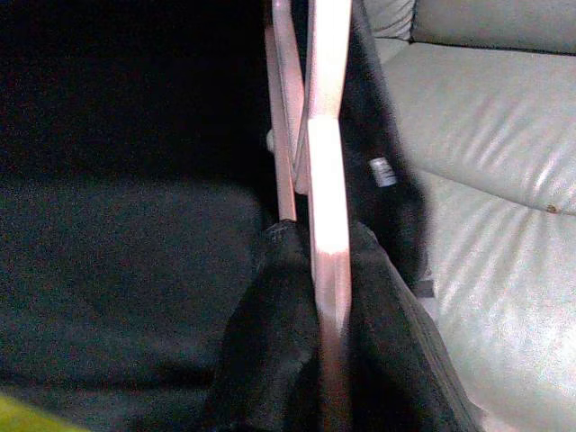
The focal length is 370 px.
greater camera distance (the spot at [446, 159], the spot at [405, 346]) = spot at [446, 159]
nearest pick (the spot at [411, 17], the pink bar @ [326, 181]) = pink bar @ [326, 181]
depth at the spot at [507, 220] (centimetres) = 42.5
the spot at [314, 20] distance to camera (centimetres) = 6.9
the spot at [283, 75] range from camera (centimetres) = 11.9
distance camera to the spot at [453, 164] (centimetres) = 50.9
